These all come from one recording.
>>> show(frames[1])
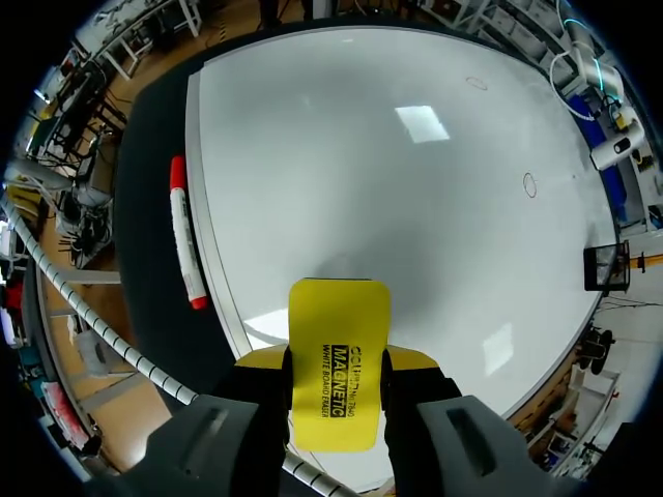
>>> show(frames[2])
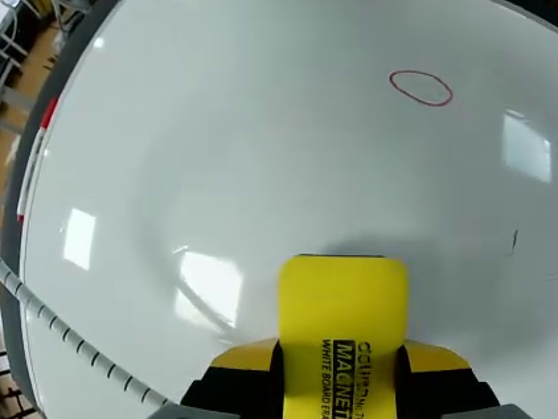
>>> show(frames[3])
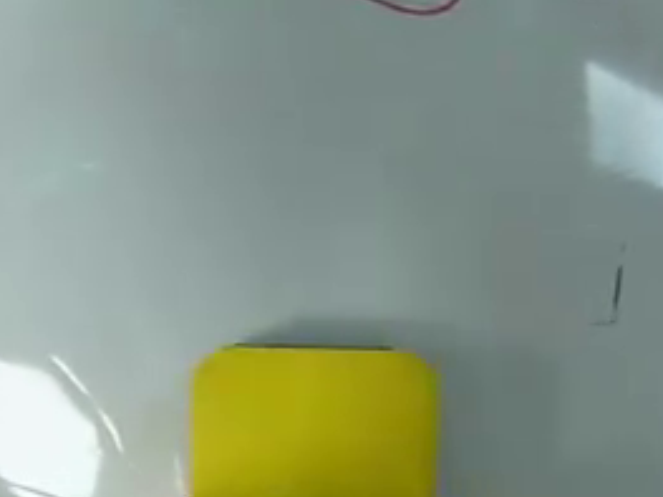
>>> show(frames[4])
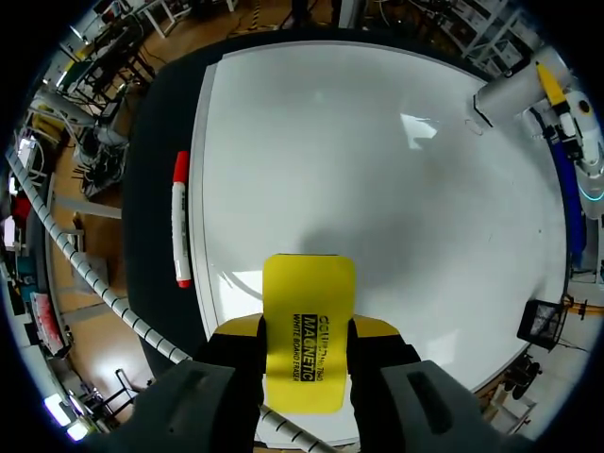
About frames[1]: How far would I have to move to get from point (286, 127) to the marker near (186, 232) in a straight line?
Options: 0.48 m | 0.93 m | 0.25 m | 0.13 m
0.13 m
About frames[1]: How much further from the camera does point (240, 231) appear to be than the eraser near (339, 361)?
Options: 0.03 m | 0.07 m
0.07 m
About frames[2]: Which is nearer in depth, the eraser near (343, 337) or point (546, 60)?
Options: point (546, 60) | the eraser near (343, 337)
the eraser near (343, 337)
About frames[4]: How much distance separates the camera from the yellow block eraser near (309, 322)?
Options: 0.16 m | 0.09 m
0.09 m
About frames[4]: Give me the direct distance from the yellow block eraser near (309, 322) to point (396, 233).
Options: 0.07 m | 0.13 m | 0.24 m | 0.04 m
0.13 m
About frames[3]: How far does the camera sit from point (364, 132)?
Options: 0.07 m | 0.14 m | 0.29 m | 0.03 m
0.14 m
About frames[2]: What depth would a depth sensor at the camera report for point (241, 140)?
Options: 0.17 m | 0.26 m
0.17 m
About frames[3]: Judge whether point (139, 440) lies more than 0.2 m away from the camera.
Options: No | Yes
No
